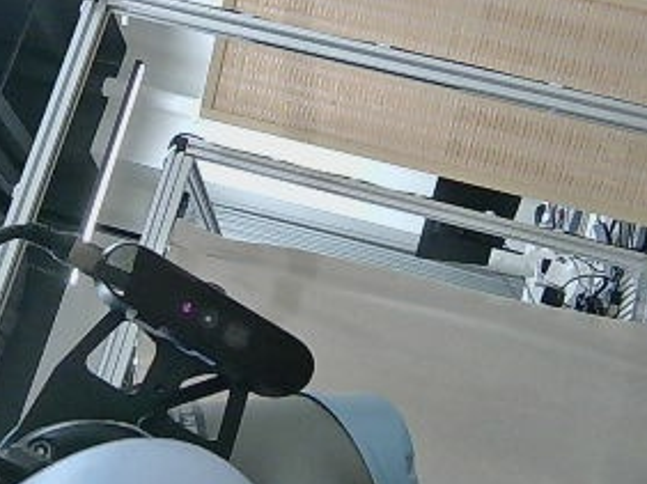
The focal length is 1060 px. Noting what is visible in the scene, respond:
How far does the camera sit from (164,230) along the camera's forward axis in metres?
2.018

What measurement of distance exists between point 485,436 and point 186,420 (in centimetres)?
152.5

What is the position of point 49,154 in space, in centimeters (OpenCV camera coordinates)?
(-38.4, -12.2, 145.5)

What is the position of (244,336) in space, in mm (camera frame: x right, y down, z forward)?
(-31, 36, 410)

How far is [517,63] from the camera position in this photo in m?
1.895

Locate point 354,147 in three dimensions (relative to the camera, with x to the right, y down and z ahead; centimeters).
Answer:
(5.6, -17.3, 194.5)

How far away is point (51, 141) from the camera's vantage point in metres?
1.457

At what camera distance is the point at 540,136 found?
1.927m

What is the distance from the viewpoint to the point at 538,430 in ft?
6.264

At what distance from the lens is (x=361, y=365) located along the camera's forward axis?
77.08 inches

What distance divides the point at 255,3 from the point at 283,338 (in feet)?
5.333

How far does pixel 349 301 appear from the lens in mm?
1998

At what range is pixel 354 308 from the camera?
1.994 meters

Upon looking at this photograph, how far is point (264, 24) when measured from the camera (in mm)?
1493
